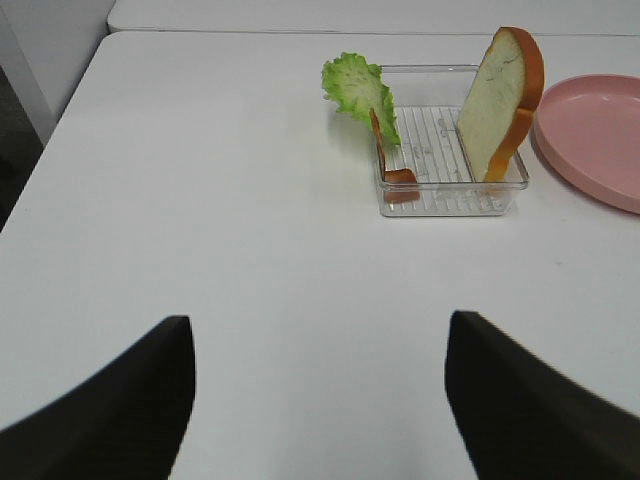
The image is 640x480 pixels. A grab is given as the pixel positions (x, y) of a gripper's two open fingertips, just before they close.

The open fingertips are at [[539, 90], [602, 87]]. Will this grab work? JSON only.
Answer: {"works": false, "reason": "finger_hits_object"}

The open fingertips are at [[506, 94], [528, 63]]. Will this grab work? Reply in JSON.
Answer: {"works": false, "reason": "off_balance"}

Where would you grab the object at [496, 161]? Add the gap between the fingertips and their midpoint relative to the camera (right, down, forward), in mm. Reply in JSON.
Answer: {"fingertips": [[354, 174], [397, 162]], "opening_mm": 47, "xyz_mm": [56, -48, 473]}

